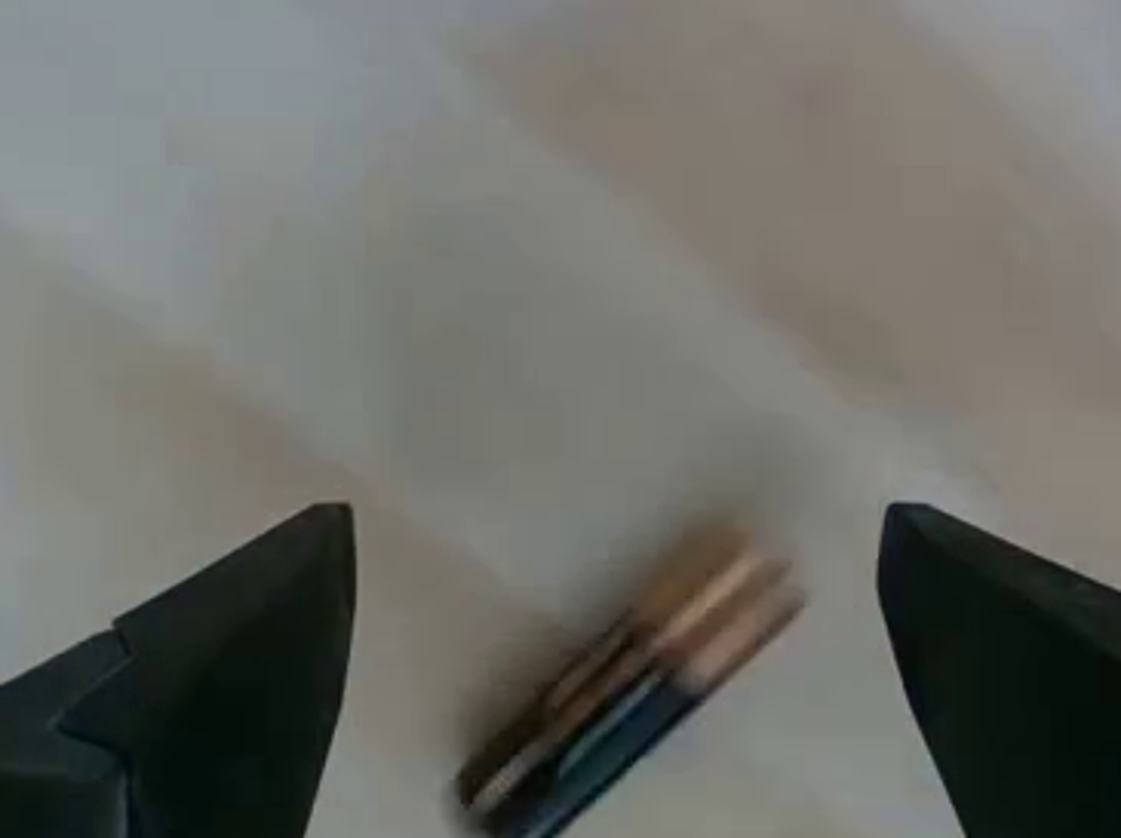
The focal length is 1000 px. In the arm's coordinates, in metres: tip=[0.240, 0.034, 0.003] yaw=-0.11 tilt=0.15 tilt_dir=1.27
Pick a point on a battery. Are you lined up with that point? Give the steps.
Battery: pixel (624, 682)
Going straight down, the gripper lands at: (605, 514)
Offset right in the picture ≈ 0.002 m
Offset up in the picture ≈ -0.020 m
Picture right, in the arm's axes = (cos(yaw), sin(yaw)) = (cos(-0.11), sin(-0.11)) = (0.994, -0.110)
Picture up, in the arm's axes = (-sin(yaw), cos(yaw)) = (0.110, 0.994)
Move = offset right × picture right + offset up × picture up = 0.002 × (0.994, -0.110) + (-0.020) × (0.110, 0.994) = (0.000, -0.020) m
New position = tip + move = (0.240, 0.034) + (0.000, -0.020) = (0.240, 0.014) m
Length of the move = √(0.000² + (-0.020)²) = 0.02000 m
Lined up (within 0.02 m)? 0.02000 ≥ 0.02, so no
